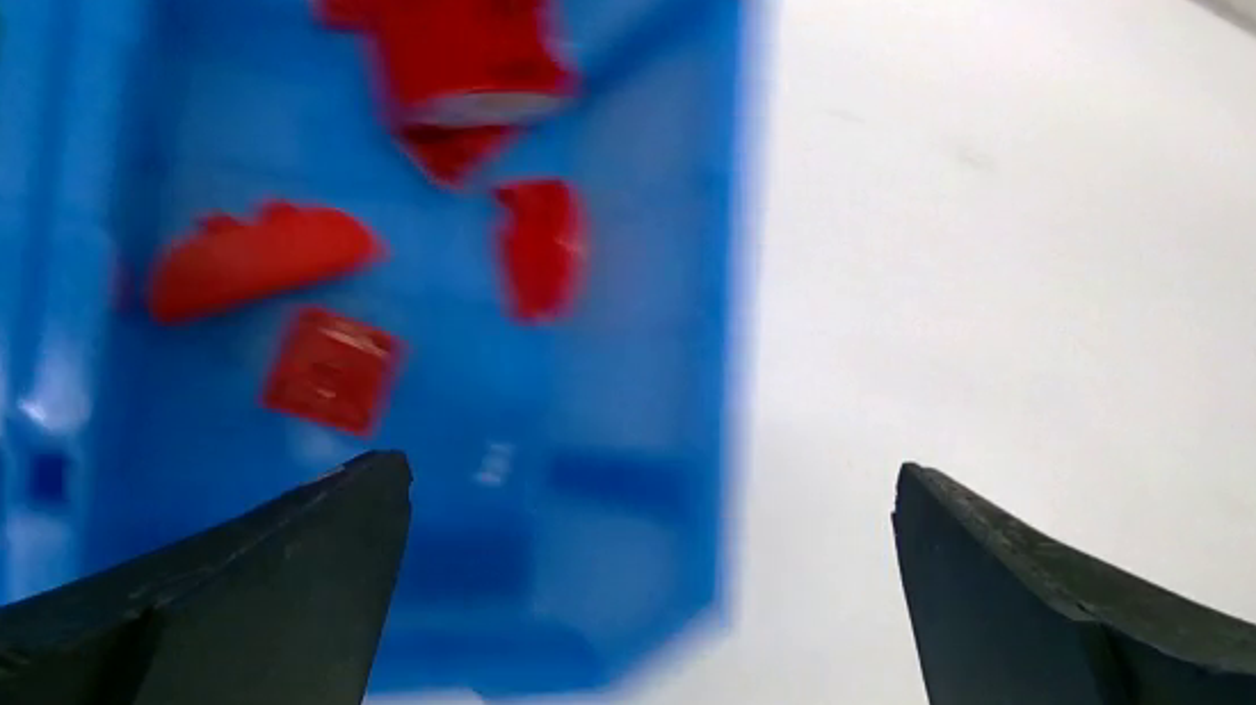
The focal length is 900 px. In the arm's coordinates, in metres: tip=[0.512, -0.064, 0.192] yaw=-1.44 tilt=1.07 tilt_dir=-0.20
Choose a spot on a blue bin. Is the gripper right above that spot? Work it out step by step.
Blue bin: pixel (569, 441)
Going straight down, the gripper lands at: (406, 473)
Gap right in the image ≈ 0.047 m
Gap up in the image ≈ 0.011 m
Image right, in the arm's axes = (cos(yaw), sin(yaw)) = (cos(-1.44), sin(-1.44)) = (0.130, -0.991)
Image up, in the arm's axes = (-sin(yaw), cos(yaw)) = (0.991, 0.130)
Move = gap right × image right + gap up × image up = 0.047 × (0.130, -0.991) + 0.011 × (0.991, 0.130) = (0.017, -0.045) m
Goal = tip + move = (0.512, -0.064) + (0.017, -0.045) = (0.529, -0.109) m
Length of the move = √(0.017² + (-0.045)²) = 0.048 m
Lined up (within 0.02 m)? 0.048 ≥ 0.02, so no
